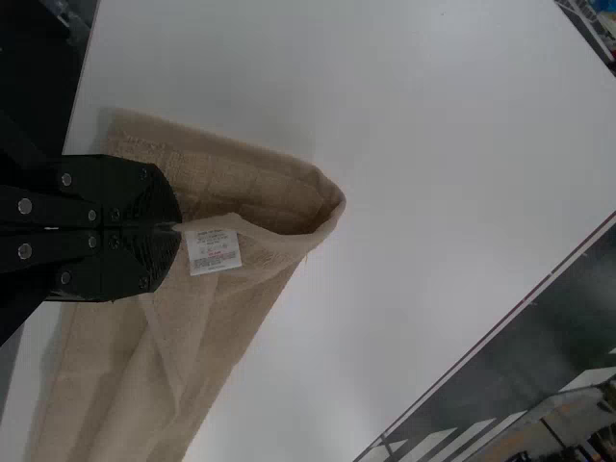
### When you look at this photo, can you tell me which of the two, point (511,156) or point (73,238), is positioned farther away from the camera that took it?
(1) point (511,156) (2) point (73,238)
1

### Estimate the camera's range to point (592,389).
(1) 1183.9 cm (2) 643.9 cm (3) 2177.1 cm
2

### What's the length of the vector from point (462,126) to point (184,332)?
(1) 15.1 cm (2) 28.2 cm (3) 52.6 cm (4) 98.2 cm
2

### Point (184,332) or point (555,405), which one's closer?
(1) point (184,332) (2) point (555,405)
1

